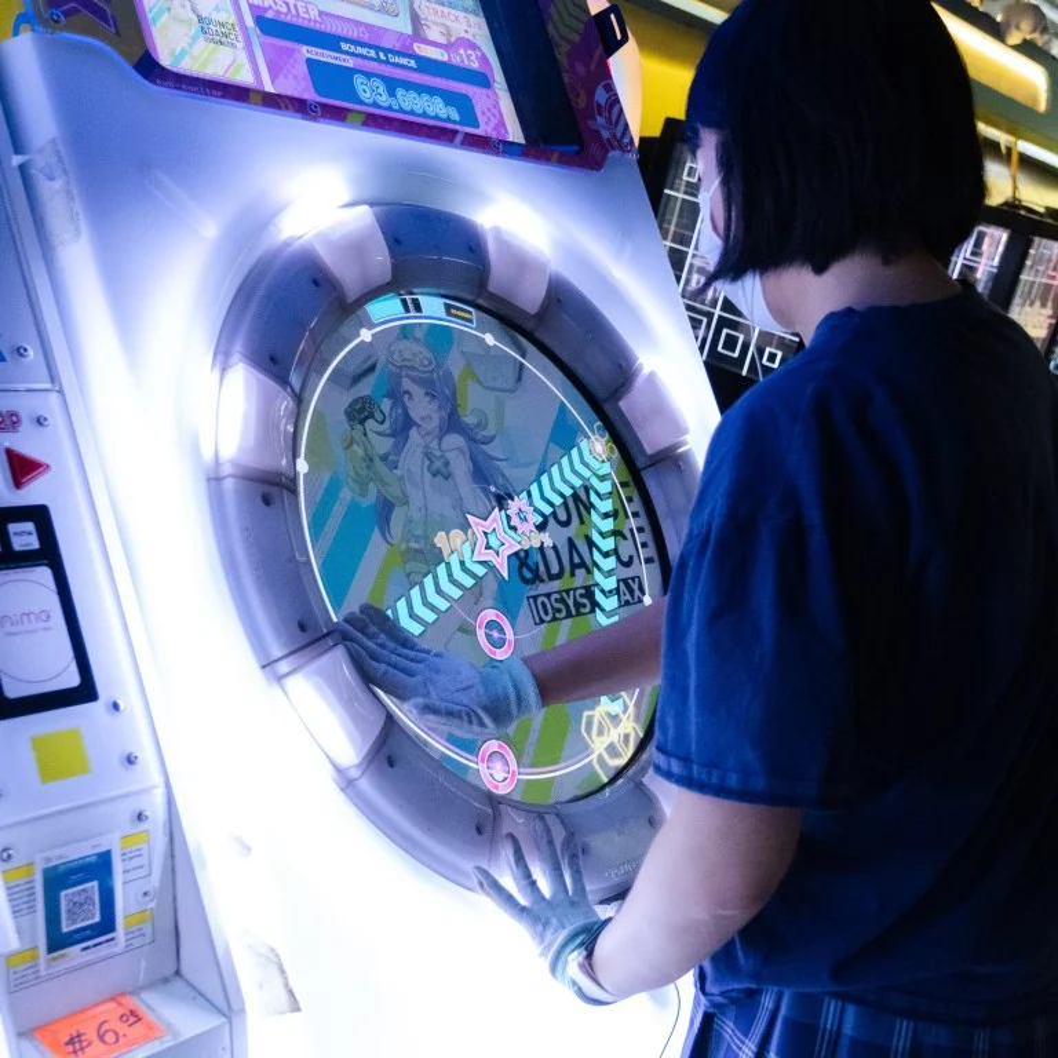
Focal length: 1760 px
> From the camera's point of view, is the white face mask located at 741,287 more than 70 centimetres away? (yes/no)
Yes.
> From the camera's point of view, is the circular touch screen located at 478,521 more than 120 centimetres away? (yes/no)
Yes.
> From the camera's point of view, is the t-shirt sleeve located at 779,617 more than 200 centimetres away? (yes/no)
No.
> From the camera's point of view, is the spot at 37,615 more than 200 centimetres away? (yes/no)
No.
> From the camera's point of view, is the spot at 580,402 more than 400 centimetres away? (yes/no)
No.
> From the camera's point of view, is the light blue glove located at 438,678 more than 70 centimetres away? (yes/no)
Yes.
